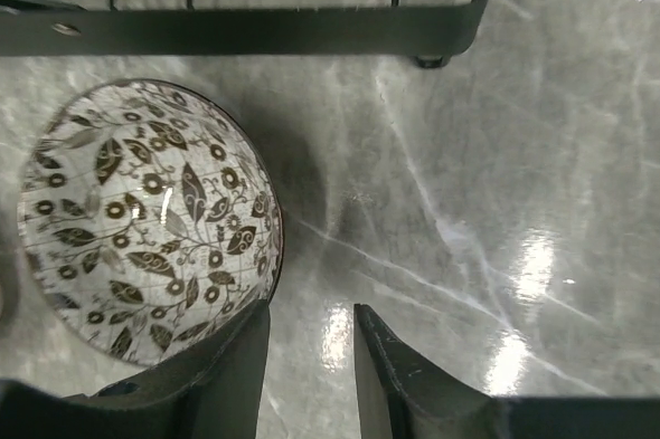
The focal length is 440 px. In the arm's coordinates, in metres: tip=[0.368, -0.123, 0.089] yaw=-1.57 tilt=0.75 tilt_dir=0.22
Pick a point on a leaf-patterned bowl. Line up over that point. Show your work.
Leaf-patterned bowl: pixel (152, 225)
Where the gripper would land: (347, 273)
Offset right in the image: about -0.098 m
Offset up in the image: about 0.023 m
Image right, in the arm's axes = (cos(yaw), sin(yaw)) = (cos(-1.57), sin(-1.57)) = (0.001, -1.000)
Image up, in the arm's axes = (-sin(yaw), cos(yaw)) = (1.000, 0.001)
Move = offset right * image right + offset up * image up = -0.098 * (0.001, -1.000) + 0.023 * (1.000, 0.001) = (0.023, 0.098) m
New position = tip + move = (0.368, -0.123) + (0.023, 0.098) = (0.391, -0.025) m
Length of the move = sqrt(0.023^2 + 0.098^2) = 0.101 m
Lined up to begin with (within 0.02 m)? 0.101 >= 0.02, so no
